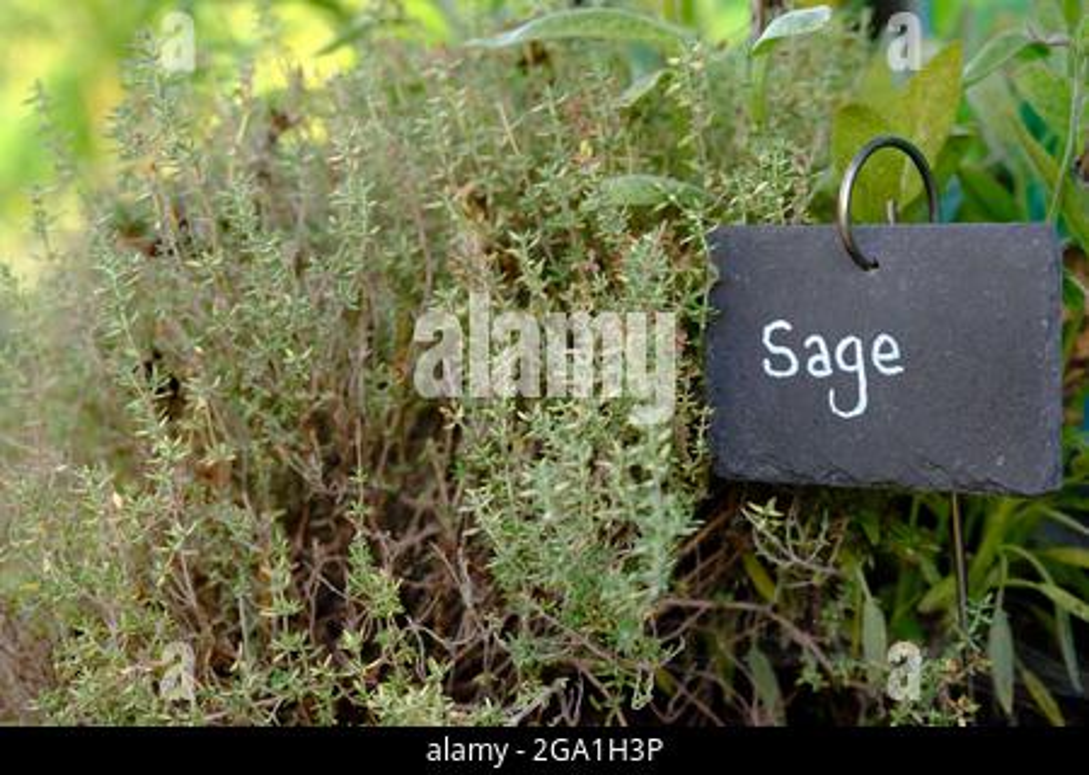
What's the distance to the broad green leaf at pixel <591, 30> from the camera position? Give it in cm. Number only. 64.6
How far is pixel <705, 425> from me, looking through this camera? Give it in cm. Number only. 61.0
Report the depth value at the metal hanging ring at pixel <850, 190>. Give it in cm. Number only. 58.0
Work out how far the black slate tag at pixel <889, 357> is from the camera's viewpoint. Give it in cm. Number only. 58.1
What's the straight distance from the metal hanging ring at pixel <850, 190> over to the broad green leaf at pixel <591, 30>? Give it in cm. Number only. 11.1
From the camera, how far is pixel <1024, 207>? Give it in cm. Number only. 70.7
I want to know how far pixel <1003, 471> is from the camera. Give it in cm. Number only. 57.2
